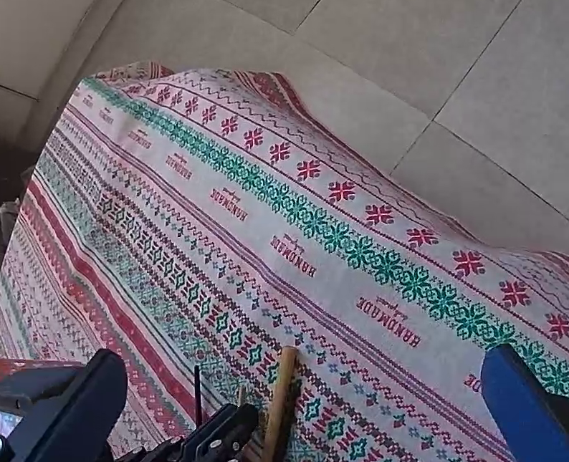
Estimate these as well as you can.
what is distance of point (x=254, y=274) to the camera
Measure in cm. Format: JSON
=> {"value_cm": 28.1}
need distance point (x=513, y=271) to point (x=8, y=169)
Measure in cm. Format: JSON
=> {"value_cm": 107.7}
Would point (x=385, y=204) be more than 34 cm from the camera in this shot? Format: JSON
=> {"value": false}
Next: point (x=8, y=169) or point (x=334, y=363), which is closer to the camera? Format: JSON
=> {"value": "point (x=334, y=363)"}
Compute the norm of the vector from point (x=385, y=204) to point (x=254, y=274). Measure in cm. Format: JSON
=> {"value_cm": 9.4}
